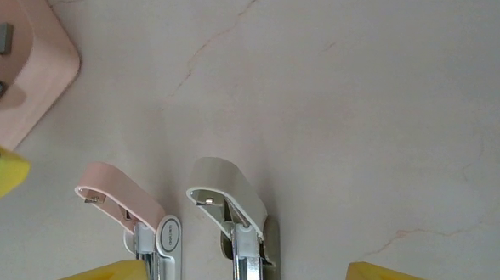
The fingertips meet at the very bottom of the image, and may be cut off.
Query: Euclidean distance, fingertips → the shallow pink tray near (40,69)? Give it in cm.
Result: It's 23.2cm.
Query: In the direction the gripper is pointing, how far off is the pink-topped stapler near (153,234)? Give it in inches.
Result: Looks like 3.6in.
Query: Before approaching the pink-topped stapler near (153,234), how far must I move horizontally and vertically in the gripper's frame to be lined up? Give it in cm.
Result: You'd move 5.6cm to the left and 6.2cm down.
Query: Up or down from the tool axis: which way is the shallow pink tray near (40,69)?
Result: Go up.
